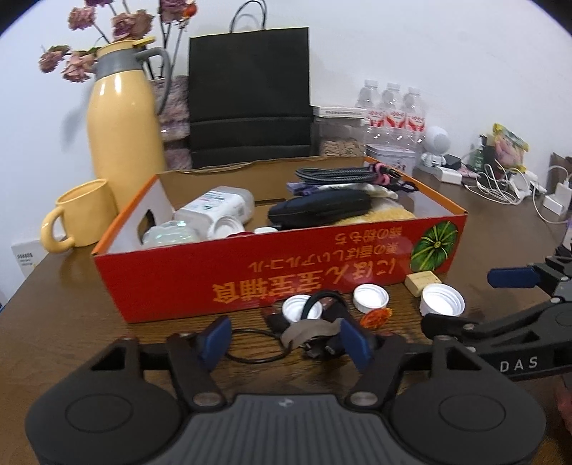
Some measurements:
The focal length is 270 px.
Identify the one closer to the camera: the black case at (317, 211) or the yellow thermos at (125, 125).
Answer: black case
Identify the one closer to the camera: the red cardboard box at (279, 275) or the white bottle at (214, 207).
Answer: red cardboard box
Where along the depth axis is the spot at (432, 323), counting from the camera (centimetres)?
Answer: 15.8
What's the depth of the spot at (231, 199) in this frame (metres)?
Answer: 0.303
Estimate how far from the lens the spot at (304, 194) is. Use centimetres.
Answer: 26.3
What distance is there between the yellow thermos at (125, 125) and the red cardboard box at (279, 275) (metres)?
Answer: 0.358
